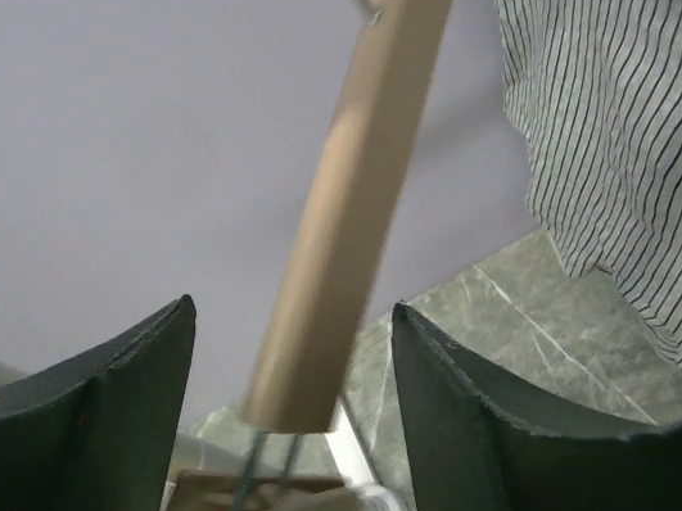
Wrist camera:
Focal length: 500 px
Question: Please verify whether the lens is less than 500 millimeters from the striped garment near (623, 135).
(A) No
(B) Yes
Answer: B

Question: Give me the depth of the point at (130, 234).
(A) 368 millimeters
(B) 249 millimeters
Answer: A

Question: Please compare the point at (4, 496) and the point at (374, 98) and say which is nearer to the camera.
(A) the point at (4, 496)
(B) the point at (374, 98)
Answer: A

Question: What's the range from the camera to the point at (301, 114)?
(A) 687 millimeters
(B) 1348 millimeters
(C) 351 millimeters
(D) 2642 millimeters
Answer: C

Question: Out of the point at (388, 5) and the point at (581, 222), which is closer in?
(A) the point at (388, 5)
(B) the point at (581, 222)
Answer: A

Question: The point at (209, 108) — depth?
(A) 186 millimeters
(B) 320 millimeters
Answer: B

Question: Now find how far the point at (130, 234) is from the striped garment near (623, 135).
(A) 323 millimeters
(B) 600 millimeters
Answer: A

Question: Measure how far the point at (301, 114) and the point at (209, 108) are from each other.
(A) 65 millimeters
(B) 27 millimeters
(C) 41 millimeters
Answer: A

